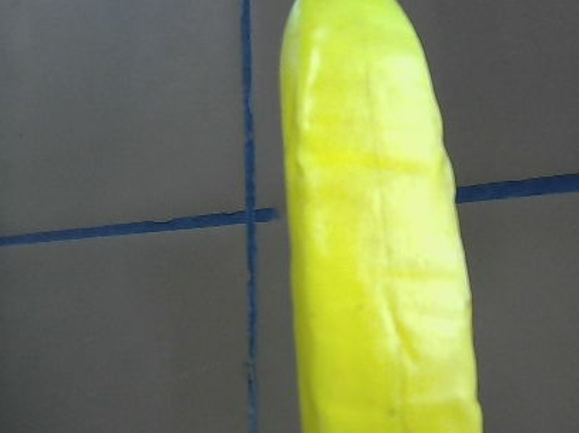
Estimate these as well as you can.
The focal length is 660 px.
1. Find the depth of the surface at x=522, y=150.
37.0 cm
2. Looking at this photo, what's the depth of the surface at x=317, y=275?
11.9 cm
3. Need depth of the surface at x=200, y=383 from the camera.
51.8 cm
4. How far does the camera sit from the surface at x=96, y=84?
63.4 cm
